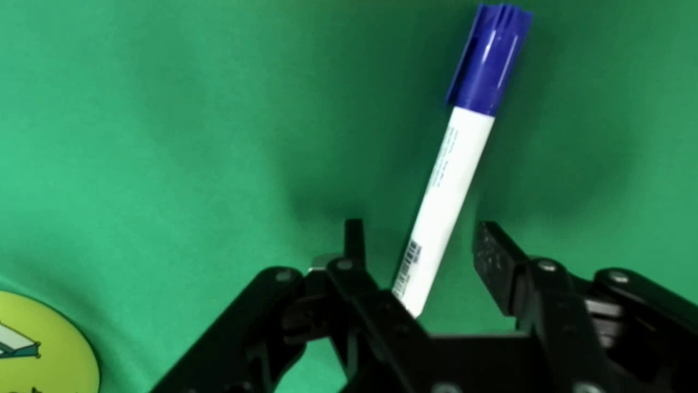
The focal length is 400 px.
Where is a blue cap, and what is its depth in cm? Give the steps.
Location: (503, 22)
Edges: (464, 49), (511, 66)
Apparent size = √((511 - 464)² + (66 - 49)²) = 50 px
True size ≈ 1.8 cm
Distance from the camera = focal length · true size / apparent size = 400 · 1.8 / 50 = 14.4 cm
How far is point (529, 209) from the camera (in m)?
0.178
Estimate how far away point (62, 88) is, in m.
0.149
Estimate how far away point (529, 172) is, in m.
0.172
